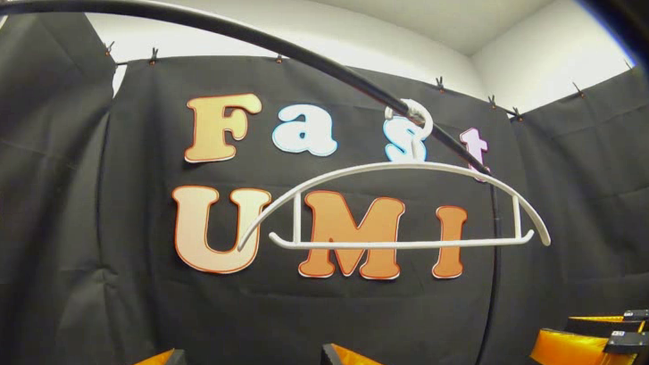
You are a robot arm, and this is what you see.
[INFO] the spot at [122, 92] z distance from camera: 916 mm
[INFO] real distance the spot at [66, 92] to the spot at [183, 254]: 734 mm
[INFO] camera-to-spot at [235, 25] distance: 178 mm
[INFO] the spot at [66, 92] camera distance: 580 mm
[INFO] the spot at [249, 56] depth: 1065 mm
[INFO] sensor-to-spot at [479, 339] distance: 727 mm
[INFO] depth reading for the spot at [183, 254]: 785 mm
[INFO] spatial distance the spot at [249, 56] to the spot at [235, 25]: 1027 mm
